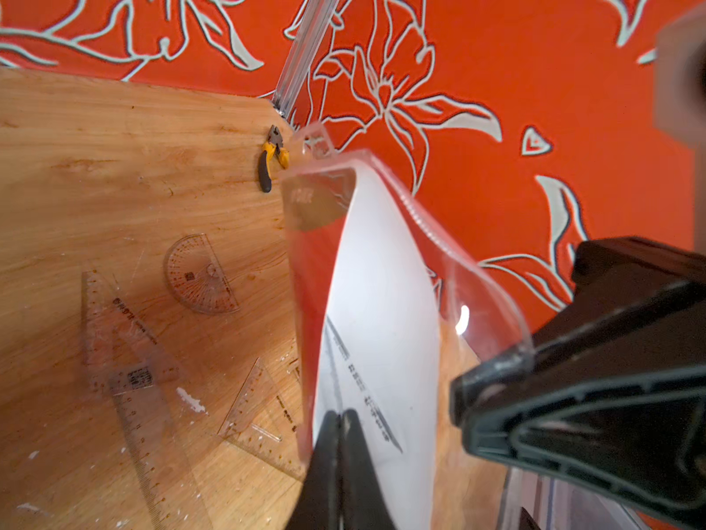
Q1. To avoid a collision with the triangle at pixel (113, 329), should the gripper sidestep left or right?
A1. right

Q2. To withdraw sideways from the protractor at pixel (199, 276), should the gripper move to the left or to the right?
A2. right

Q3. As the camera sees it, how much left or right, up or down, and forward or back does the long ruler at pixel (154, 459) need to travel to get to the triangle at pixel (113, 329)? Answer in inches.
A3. 2.1 to the left / 3.2 up / 1.3 forward

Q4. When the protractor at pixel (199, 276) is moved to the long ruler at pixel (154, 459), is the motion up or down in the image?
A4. down

